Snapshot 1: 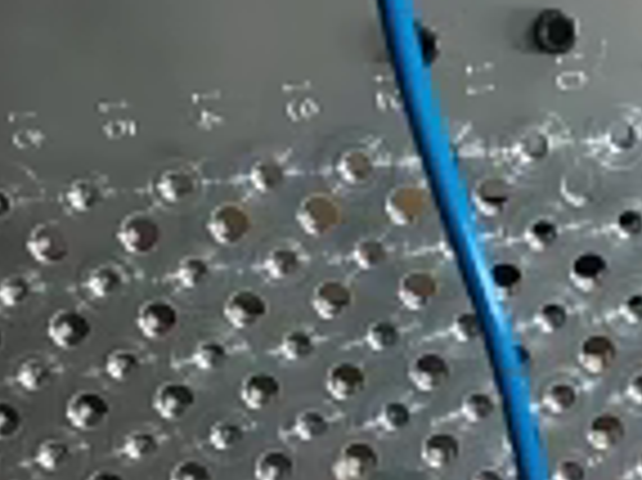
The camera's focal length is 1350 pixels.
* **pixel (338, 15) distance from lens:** 30.2cm.
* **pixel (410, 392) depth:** 31.9cm.
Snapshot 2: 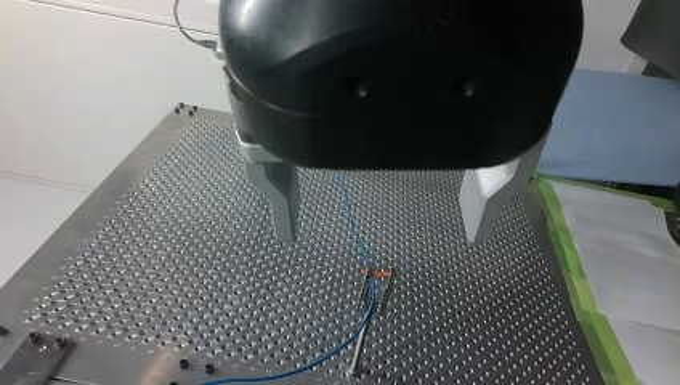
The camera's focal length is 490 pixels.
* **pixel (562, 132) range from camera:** 124.5cm.
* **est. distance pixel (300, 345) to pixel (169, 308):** 17.7cm.
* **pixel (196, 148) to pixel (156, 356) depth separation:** 39.8cm.
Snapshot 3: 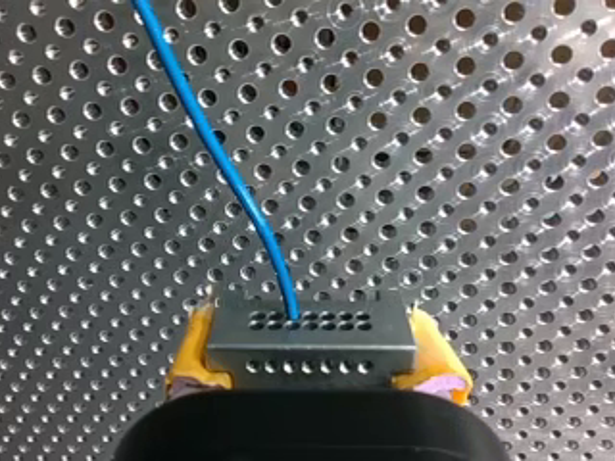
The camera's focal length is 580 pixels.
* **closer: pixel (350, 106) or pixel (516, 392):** Pixel (350, 106).
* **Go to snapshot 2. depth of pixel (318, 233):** 80.8cm.
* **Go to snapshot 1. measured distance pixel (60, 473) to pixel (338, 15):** 12.6cm.
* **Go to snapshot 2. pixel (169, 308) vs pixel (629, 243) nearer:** Pixel (169, 308).
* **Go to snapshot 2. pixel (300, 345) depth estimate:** 61.4cm.
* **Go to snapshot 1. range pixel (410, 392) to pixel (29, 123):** 10.3cm.
